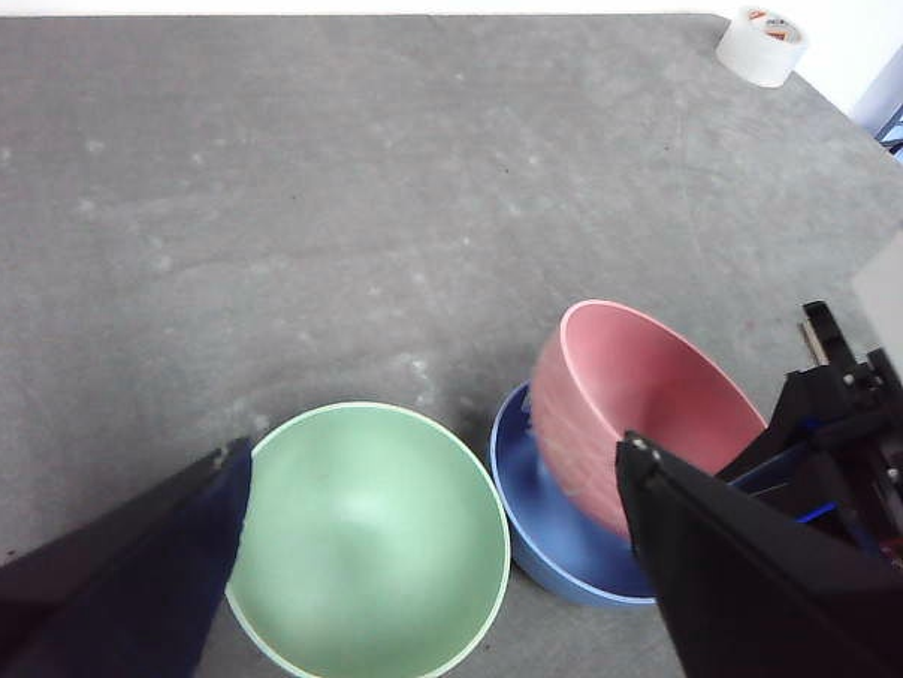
**Is it a move to the right to line the TCP up with the red bowl at (634, 416)?**
Yes

**In this picture, how far from the camera is the red bowl at (634, 416)?**
Around 44.5cm

**Which horizontal and vertical shift centers the end effector on the green bowl at (368, 535)?**
4.2cm left, 20.1cm down

**how far ahead of the gripper tips is the green bowl at (368, 535) along its axis**
Around 23.4cm

